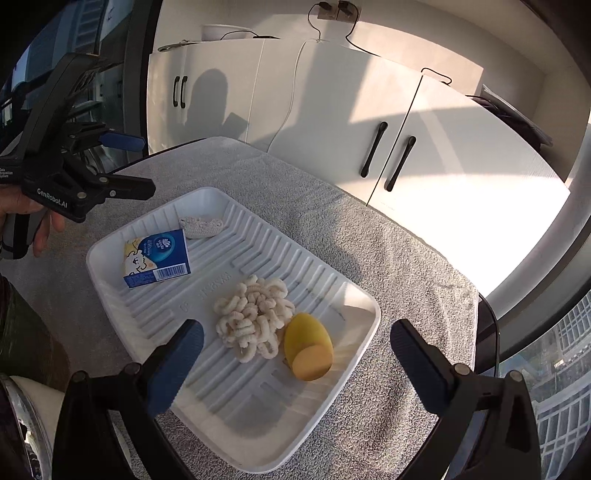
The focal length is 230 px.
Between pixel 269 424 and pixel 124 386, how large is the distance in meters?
0.135

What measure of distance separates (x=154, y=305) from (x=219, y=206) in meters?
0.153

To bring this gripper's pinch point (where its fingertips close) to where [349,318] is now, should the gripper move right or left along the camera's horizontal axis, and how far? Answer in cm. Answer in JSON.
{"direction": "right", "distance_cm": 5.5}

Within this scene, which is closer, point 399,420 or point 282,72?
point 399,420

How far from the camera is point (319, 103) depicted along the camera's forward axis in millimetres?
412

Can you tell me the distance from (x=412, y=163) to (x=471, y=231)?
7.43 inches

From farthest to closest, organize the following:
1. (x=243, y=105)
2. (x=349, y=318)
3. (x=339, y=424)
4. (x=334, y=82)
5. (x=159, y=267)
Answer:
(x=243, y=105) > (x=334, y=82) > (x=349, y=318) > (x=159, y=267) > (x=339, y=424)

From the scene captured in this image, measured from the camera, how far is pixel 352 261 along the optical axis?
29.5 centimetres

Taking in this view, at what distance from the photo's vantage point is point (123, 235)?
204mm

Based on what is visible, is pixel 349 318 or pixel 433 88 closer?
pixel 349 318

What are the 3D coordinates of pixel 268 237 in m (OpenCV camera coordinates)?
(-0.032, -0.021, 0.259)

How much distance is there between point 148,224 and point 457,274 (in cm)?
48.5

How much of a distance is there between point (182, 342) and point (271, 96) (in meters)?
0.574

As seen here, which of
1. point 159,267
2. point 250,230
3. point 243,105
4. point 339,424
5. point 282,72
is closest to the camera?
point 339,424

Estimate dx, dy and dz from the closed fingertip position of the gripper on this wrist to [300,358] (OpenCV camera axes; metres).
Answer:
(0.002, 0.042, 0.033)

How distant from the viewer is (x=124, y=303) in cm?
17.8

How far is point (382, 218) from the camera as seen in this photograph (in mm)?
385

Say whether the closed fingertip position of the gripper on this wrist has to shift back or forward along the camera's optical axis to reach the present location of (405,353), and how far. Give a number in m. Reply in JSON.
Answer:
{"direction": "back", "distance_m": 0.044}

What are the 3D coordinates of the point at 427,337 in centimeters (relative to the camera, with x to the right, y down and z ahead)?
(16.2, 10.0, 23.3)

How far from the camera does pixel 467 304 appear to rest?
0.956 ft

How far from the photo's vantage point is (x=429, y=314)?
0.260 metres

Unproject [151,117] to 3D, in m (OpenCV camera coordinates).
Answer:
(-0.713, -0.684, 0.784)

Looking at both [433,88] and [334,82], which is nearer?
[433,88]

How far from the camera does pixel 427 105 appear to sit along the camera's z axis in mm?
295

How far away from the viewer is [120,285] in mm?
188

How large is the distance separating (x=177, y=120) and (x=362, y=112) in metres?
0.734

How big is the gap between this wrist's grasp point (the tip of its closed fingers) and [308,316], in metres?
0.066
